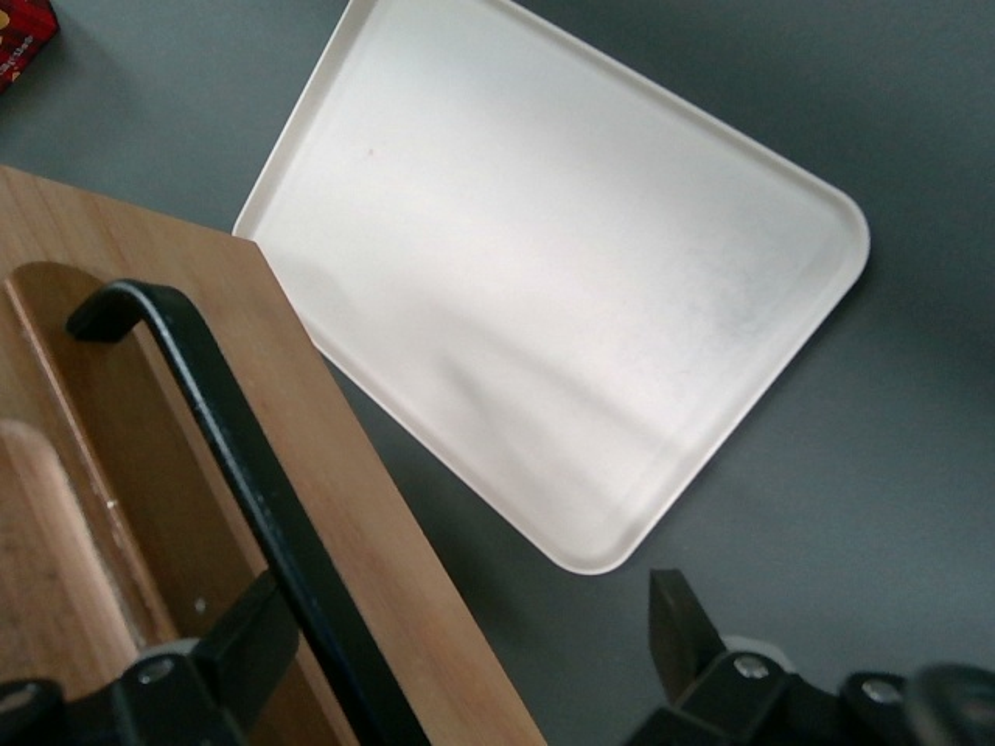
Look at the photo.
Should the TCP slide left or right to align with the thin black metal bar handle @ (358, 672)? Format: JSON

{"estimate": "left"}

